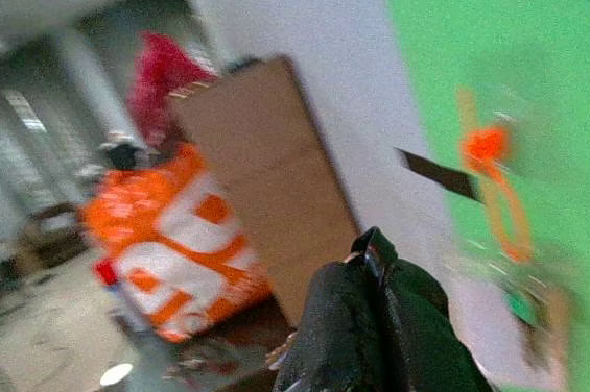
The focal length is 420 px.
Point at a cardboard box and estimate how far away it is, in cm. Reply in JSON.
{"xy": [249, 122], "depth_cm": 57.6}
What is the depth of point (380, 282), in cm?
8.2
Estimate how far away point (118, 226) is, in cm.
75.2
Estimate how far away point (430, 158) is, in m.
0.283
